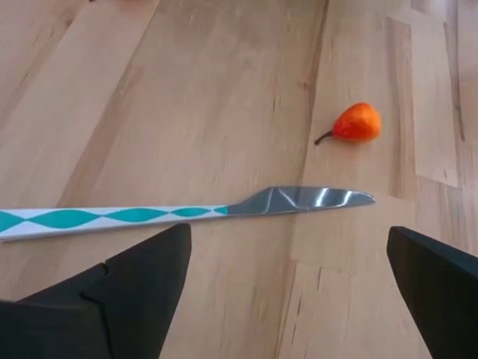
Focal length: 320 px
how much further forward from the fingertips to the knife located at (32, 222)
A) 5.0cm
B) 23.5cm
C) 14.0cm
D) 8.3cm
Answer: A)
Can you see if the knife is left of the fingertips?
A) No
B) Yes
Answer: B)
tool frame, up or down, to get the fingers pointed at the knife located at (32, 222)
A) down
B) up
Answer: A)
